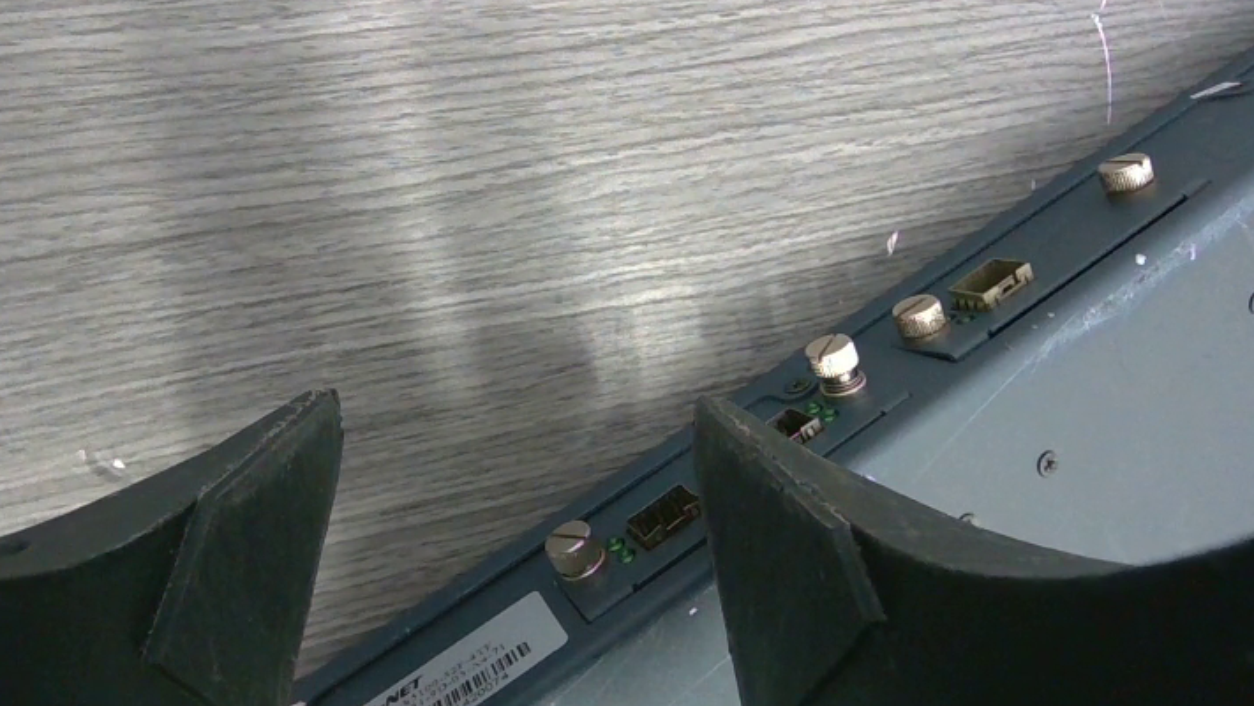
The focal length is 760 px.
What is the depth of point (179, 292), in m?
0.144
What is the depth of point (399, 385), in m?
0.159
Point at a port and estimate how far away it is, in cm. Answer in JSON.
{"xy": [1002, 276], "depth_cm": 17.2}
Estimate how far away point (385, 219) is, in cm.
15.4
